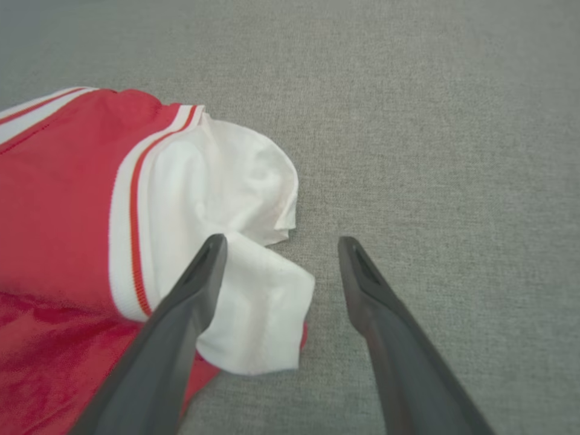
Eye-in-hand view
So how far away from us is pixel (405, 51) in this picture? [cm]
21.3
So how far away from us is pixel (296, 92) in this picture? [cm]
19.6
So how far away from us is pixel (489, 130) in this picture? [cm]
17.5
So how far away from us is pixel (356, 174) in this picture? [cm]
16.3
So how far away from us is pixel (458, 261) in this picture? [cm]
14.1
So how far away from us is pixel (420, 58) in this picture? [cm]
20.8
